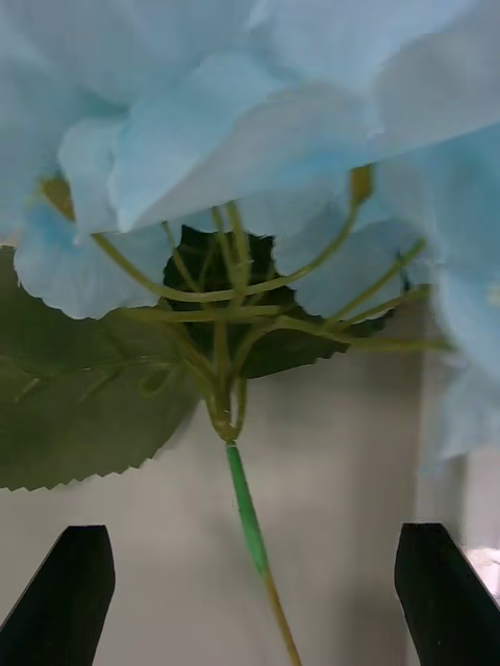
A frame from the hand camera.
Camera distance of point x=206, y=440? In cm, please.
Estimated at 14.7 centimeters.

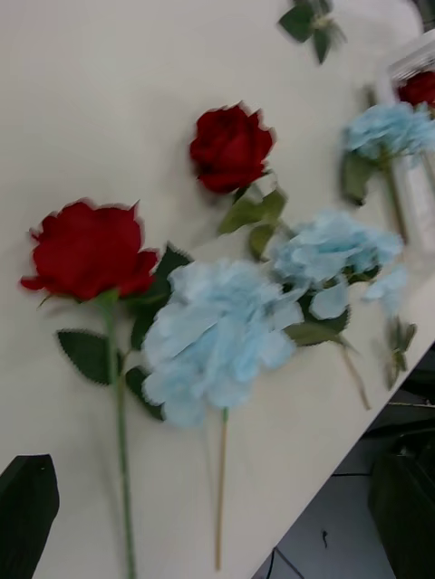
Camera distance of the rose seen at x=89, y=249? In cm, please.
Estimated at 22.2 centimeters.

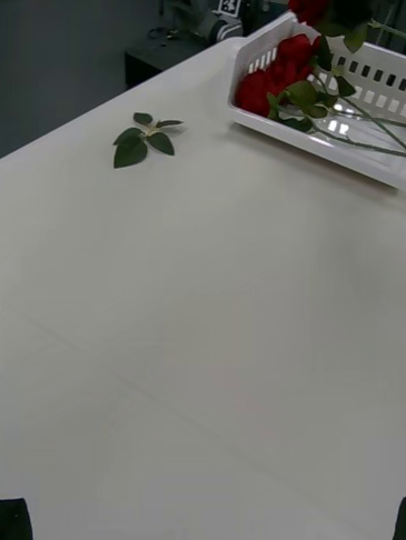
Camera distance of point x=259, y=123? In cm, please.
Estimated at 72.9 centimeters.

